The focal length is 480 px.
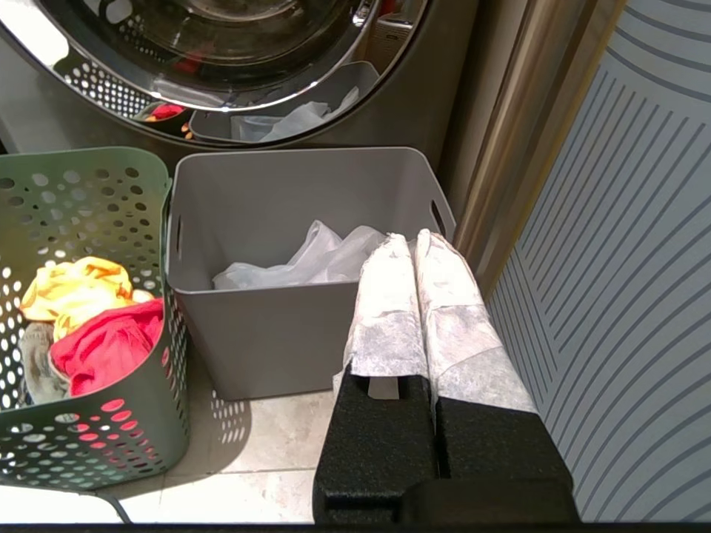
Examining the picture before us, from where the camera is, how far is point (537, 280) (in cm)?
36.8

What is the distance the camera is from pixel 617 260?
10.86 inches

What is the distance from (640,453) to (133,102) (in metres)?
0.687

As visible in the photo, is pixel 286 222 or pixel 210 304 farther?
pixel 286 222

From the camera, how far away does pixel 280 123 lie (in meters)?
0.673

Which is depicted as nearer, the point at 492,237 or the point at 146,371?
the point at 492,237

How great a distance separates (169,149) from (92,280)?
0.732ft

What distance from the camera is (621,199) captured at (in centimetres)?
27.3

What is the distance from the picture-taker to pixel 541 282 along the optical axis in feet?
1.182

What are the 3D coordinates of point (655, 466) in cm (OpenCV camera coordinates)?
(15.8, 10.5, 24.4)

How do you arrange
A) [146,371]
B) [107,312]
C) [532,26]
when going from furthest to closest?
[107,312] → [146,371] → [532,26]

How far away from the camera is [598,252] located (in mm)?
293

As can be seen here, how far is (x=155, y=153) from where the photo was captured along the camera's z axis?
2.350 ft

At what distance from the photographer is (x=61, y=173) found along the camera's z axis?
0.661m

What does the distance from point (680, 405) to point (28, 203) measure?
772 millimetres

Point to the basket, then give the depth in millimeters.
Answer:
(46,200), 681 millimeters

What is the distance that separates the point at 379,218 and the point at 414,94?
21.4cm

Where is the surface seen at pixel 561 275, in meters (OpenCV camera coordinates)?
(0.146, 0.006, 0.335)
